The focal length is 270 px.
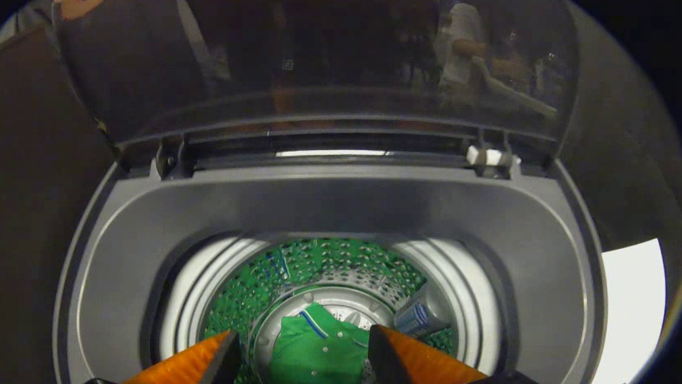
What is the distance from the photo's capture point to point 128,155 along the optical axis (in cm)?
17.8

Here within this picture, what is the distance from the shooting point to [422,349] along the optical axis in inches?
4.25

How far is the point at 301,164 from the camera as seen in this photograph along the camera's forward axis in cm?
17.8

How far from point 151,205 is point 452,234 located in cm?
23.5

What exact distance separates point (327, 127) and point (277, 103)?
37 mm

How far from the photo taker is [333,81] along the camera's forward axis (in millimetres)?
156

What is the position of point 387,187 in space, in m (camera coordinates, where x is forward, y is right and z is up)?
(0.169, 0.029, 0.004)

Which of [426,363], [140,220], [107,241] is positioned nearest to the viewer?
[426,363]

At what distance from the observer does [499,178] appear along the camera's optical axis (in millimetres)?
169

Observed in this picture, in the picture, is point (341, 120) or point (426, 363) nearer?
point (426, 363)

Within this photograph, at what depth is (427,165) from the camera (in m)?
0.18

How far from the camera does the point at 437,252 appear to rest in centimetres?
21.3

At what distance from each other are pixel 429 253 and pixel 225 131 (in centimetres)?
19.2

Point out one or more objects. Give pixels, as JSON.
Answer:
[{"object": "smoked transparent lid", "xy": [328, 30]}, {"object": "perforated steel drum", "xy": [336, 265]}, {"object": "grey top-loading washing machine", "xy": [336, 211]}, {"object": "blue-and-white trimmed collar", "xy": [315, 325]}]

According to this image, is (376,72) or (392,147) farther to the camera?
(392,147)

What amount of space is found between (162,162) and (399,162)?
0.17m

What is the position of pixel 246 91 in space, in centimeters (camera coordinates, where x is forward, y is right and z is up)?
(15.6, -5.7, 7.7)

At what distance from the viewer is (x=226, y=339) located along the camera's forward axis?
11.7cm
